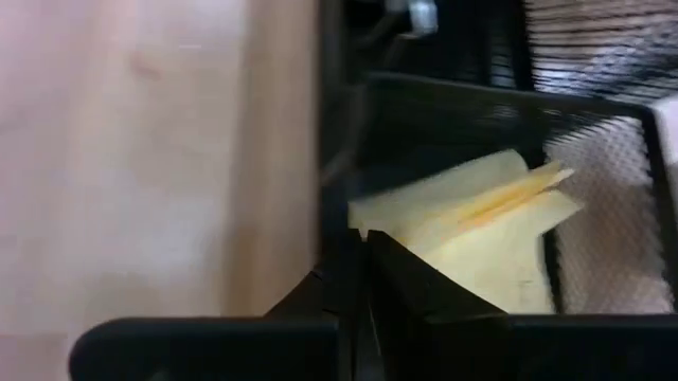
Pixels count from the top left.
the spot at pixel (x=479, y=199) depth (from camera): 13.4 centimeters.
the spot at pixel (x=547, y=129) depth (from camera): 13.0 centimeters.
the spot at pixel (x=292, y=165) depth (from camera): 13.2 centimeters.
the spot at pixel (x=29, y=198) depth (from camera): 10.7 centimeters.
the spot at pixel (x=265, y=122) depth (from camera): 13.2 centimeters.
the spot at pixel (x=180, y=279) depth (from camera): 11.4 centimeters.
